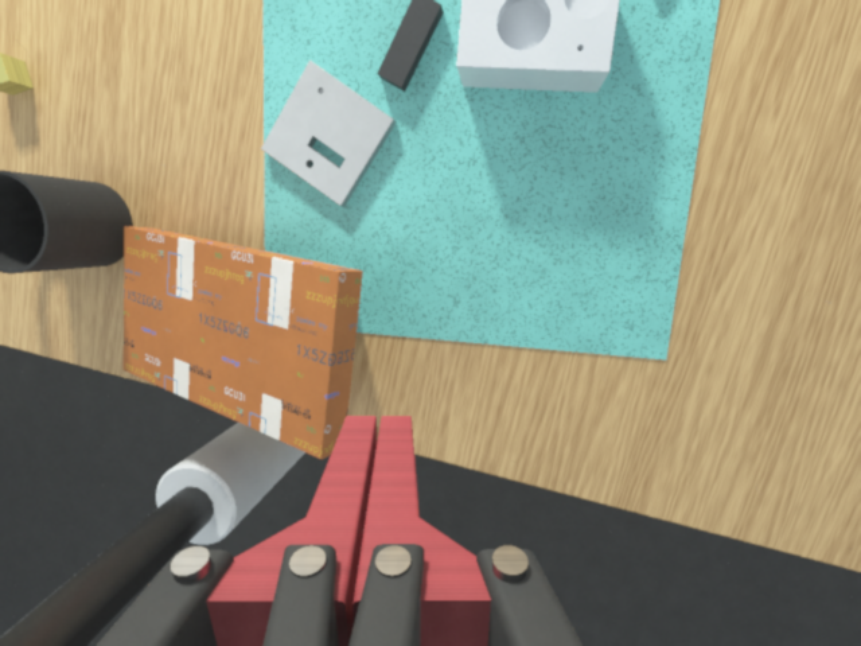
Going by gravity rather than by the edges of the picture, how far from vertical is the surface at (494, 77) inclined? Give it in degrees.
0
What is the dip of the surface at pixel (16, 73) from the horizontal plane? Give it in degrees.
90
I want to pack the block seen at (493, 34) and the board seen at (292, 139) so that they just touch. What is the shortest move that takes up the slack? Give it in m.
0.06
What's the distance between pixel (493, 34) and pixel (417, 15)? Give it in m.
0.08
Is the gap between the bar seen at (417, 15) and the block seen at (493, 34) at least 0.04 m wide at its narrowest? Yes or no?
no
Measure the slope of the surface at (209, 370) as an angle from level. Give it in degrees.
21
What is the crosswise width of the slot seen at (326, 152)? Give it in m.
0.01
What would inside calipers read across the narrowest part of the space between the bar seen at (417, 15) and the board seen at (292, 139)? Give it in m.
0.02
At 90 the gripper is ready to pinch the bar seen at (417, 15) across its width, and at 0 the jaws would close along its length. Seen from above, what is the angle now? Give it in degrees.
61
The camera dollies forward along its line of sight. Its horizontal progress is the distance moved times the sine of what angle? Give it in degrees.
14
